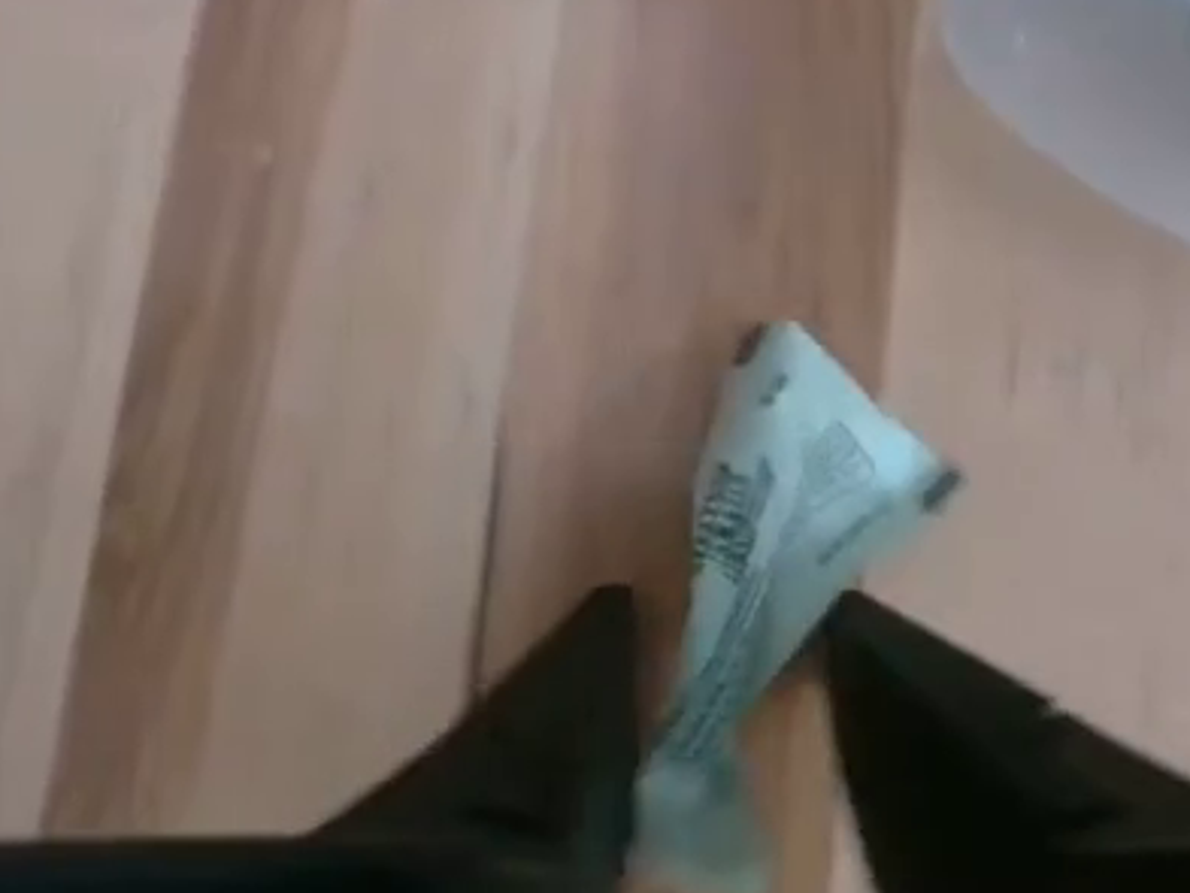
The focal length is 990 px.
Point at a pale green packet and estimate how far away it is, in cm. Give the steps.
Pixel: (819, 485)
Edges: (641, 863), (859, 391)
Span in the image = √((859 − 641)² + (863 − 391)²) = 520 px
Actual span ≈ 5.3 cm
Depth = focal length × actual span ÷ span in the image = 990 × 5.3 ÷ 520 = 10.1 cm
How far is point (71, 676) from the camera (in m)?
0.110
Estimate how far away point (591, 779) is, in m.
0.071
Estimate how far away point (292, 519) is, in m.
0.113
